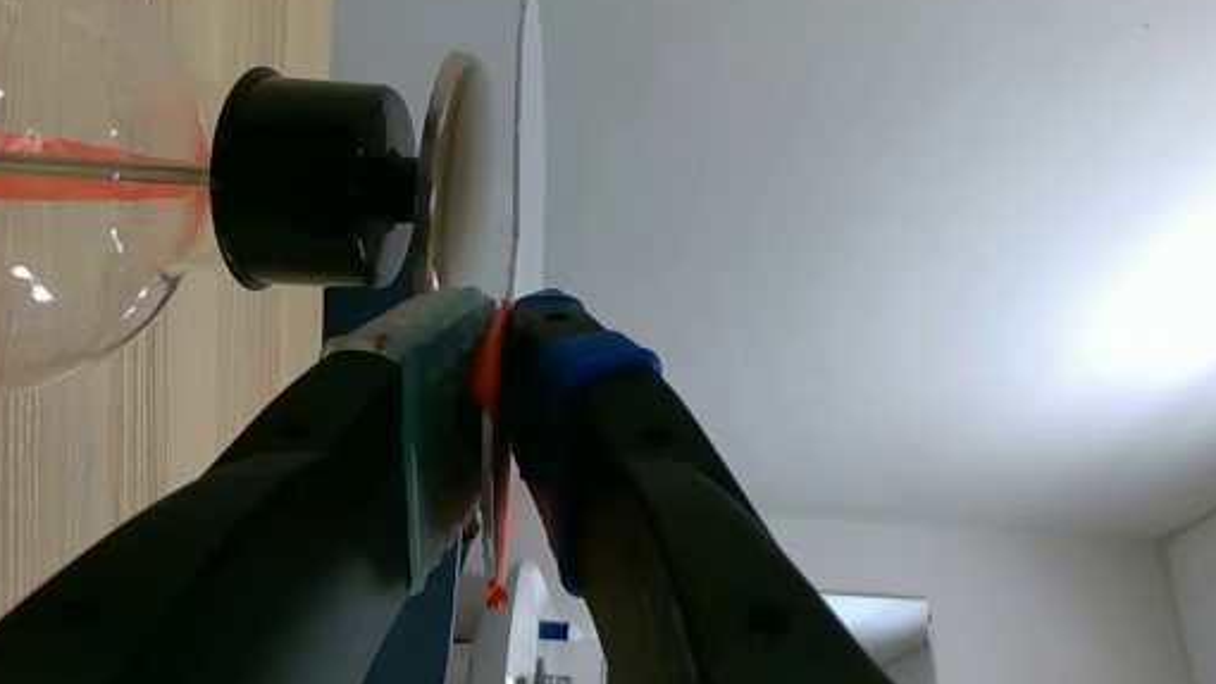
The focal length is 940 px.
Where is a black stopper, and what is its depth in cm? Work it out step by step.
Position in the image: (315, 168)
Opposite edges: (313, 82), (313, 282)
Apparent size = 282 - 82 = 200 px
Real size ~ 3.4 cm
Distance from the camera = focal length * real size / apparent size = 940 * 3.4 / 200 = 16.0 cm
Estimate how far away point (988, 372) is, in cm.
185.5
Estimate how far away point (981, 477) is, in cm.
229.1
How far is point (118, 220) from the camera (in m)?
0.153
